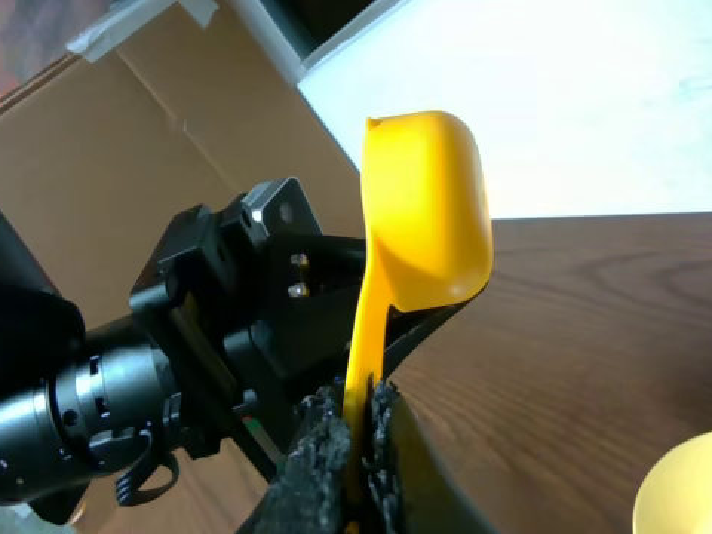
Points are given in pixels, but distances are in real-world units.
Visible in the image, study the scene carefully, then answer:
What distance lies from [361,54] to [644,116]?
417mm

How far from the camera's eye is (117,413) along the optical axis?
0.533 ft

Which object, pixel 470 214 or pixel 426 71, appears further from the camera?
pixel 426 71

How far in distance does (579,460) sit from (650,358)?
0.11 meters

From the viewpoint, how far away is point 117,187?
2.584 feet

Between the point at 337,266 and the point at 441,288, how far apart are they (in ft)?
0.25

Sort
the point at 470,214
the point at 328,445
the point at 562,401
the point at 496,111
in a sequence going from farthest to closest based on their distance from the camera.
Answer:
the point at 496,111
the point at 562,401
the point at 470,214
the point at 328,445

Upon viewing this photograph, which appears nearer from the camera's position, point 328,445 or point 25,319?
point 328,445

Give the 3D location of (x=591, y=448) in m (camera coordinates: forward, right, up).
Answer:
(0.397, 0.192, -0.148)

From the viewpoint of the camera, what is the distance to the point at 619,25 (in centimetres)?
44.9

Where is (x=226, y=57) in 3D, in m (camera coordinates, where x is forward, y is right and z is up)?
(0.855, -0.234, 0.379)

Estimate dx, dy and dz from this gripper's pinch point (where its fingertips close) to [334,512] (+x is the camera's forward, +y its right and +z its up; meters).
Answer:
(-0.036, 0.000, 0.004)

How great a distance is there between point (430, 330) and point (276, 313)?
0.06 metres

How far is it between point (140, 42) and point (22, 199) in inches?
12.54

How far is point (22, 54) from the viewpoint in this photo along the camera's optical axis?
2.333 feet

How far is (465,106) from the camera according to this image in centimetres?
65.7

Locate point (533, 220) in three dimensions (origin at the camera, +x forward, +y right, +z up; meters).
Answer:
(0.713, 0.260, 0.069)

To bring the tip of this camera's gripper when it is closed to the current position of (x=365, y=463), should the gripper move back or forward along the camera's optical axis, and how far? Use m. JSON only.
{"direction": "back", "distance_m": 0.022}

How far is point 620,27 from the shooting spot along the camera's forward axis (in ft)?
1.47

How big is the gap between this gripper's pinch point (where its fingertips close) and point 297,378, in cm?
6.1

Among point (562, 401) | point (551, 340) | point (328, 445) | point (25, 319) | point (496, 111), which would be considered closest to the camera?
point (328, 445)

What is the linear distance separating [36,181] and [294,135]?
1.458ft

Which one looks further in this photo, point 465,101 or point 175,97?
point 175,97

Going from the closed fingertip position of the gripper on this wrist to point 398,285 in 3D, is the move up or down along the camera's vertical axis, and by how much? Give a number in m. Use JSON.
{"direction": "up", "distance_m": 0.030}

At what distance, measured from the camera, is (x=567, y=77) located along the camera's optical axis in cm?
52.1

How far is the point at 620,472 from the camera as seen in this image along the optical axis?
36.8 cm

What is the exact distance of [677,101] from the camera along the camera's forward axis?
458 mm
